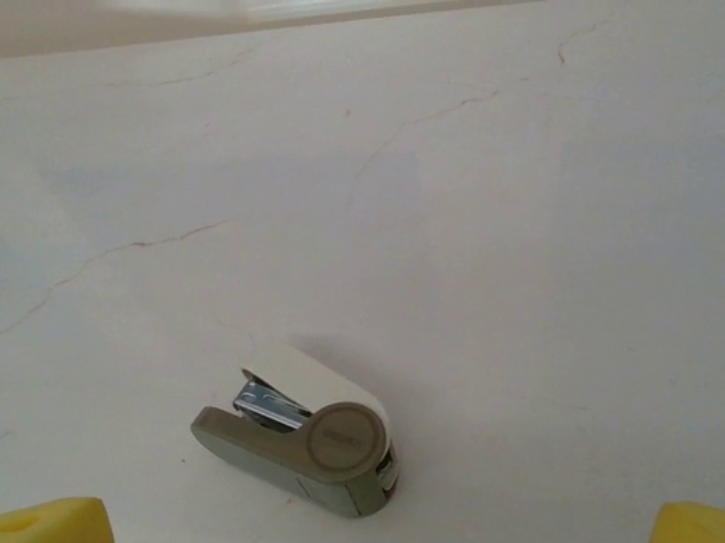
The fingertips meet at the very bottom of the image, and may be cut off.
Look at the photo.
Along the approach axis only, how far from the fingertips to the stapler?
~6.0 centimetres

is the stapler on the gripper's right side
no

